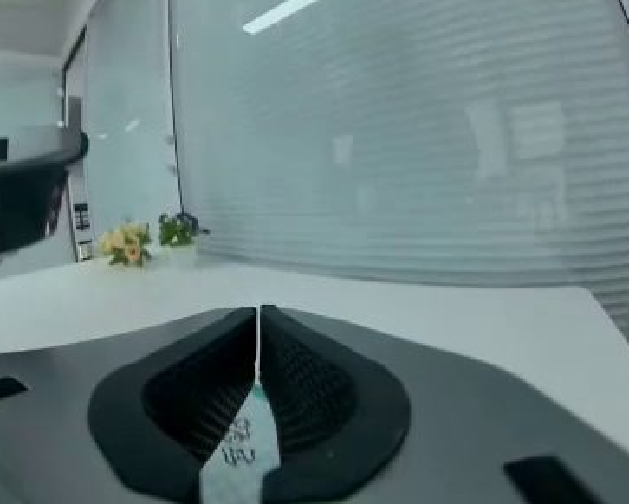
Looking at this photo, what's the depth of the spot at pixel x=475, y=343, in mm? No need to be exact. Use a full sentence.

Along the camera's viewing axis, the spot at pixel x=475, y=343 is 305 millimetres out.

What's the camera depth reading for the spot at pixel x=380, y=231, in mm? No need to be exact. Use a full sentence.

Relative to the camera, the spot at pixel x=380, y=231 sits at a depth of 499 millimetres.

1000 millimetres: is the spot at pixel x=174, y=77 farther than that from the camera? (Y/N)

N.

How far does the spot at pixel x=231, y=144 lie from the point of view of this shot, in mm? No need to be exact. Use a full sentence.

The z-distance from the camera to the spot at pixel x=231, y=144 is 601 millimetres.

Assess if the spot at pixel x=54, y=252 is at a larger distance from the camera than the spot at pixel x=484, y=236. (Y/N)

Y.

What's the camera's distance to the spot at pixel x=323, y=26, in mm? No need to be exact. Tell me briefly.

The depth of the spot at pixel x=323, y=26 is 400 millimetres.

